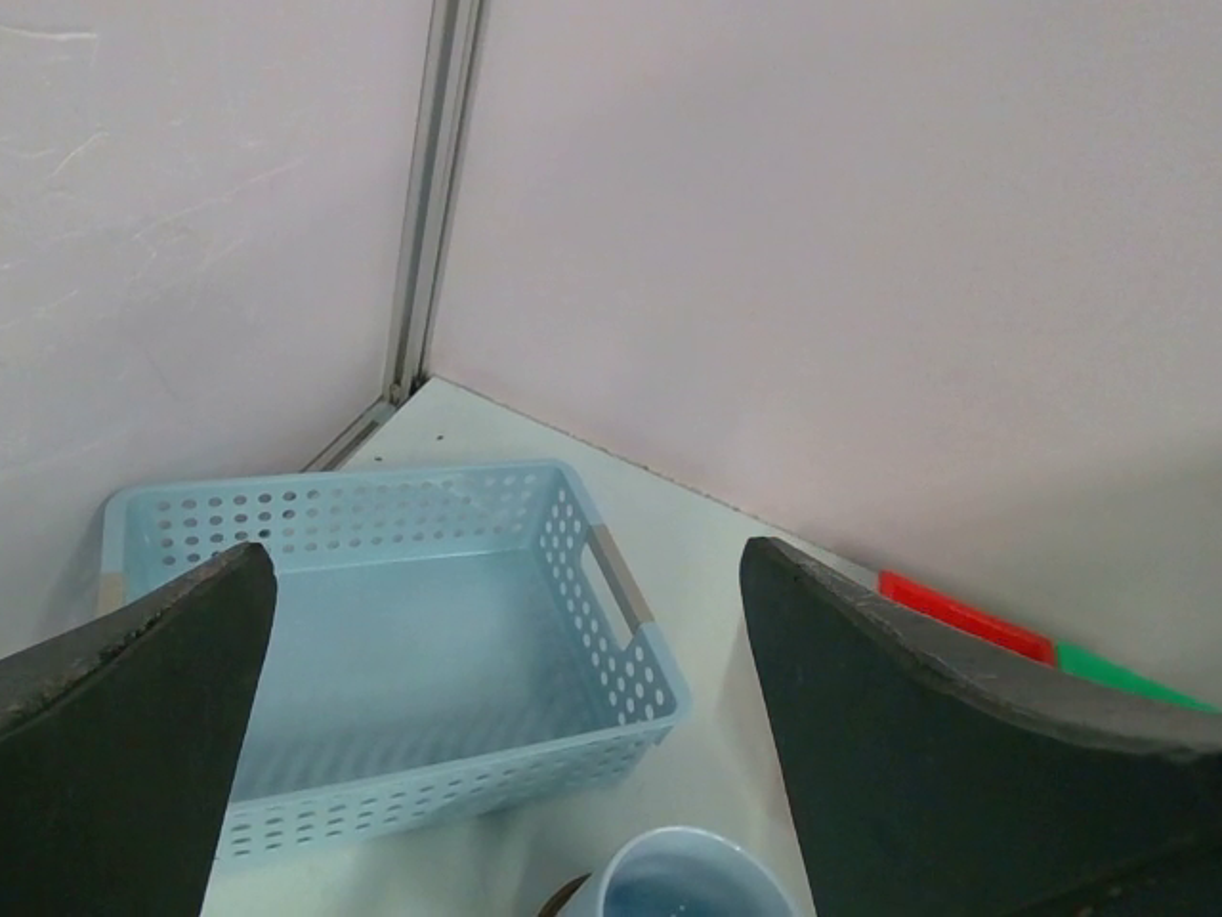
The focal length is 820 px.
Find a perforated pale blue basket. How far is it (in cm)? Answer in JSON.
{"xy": [464, 696], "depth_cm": 51.9}
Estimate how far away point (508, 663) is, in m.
0.54
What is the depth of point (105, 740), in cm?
9.0
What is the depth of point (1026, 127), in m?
0.50
